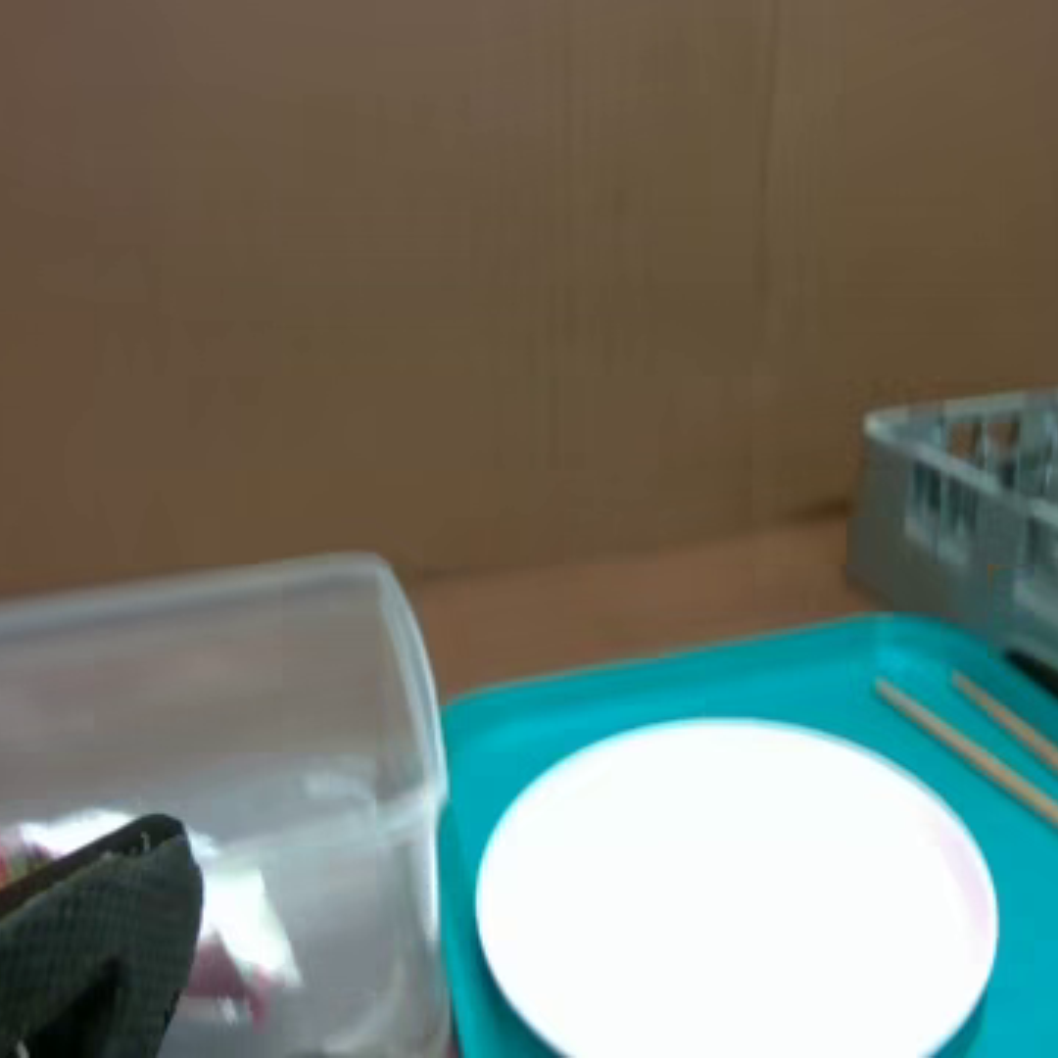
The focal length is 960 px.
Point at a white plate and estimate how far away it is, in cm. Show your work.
Position in the image: (739, 900)
Endpoints: (477, 889), (991, 889)
Span in the image = 991 − 477 = 514 px
True span ≈ 18.7 cm
Distance = focal length × true span ÷ span in the image = 960 × 18.7 ÷ 514 = 34.9 cm
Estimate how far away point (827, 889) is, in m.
0.37
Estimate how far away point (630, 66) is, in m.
0.56
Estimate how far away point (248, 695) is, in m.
0.41
